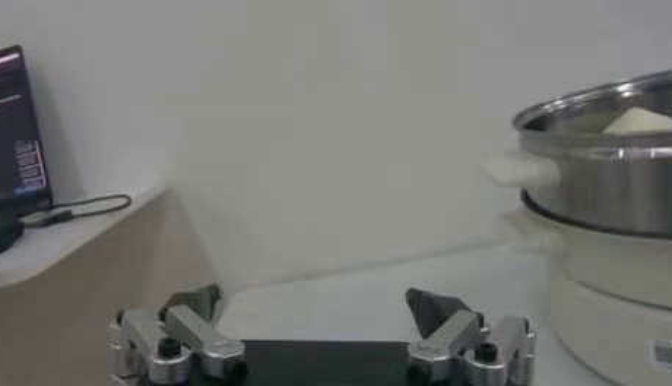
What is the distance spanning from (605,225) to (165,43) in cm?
61.9

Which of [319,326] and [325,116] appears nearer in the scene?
[319,326]

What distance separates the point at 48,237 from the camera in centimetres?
52.8

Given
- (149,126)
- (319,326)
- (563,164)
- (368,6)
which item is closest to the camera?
(563,164)

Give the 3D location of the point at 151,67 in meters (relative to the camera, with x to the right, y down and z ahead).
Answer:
(-0.286, -0.193, 0.715)

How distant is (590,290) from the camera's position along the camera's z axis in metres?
0.42

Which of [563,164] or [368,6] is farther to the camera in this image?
[368,6]

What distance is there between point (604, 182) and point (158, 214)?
0.63m

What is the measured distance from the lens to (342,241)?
29.85 inches

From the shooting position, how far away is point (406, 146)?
0.72 m

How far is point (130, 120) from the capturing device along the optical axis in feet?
2.41

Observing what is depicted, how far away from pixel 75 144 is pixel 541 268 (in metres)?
0.72

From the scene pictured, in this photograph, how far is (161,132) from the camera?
0.74m

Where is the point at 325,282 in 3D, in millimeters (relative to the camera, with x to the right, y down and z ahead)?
(-18, 136, 736)

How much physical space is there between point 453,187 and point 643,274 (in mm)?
371

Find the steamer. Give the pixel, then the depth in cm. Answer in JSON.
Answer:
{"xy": [644, 148], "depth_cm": 33.6}

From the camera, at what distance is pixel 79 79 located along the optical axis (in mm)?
726

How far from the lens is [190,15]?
69.4cm
